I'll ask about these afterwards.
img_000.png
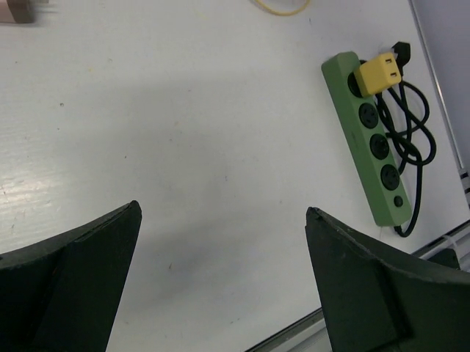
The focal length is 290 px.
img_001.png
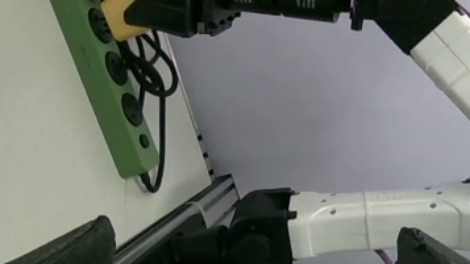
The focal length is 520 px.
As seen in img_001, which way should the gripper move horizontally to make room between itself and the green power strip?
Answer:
right
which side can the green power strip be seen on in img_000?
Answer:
right
